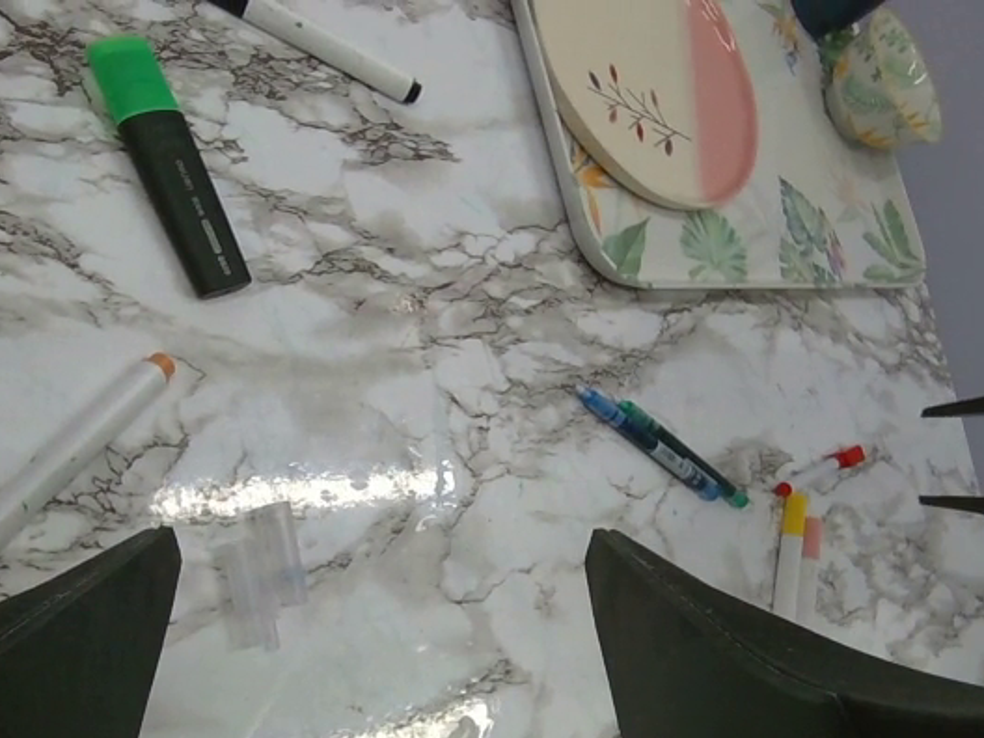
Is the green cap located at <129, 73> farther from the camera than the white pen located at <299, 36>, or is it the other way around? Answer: white pen
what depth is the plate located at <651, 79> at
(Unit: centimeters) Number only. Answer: 48
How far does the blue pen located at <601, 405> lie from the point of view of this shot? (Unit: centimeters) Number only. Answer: 40
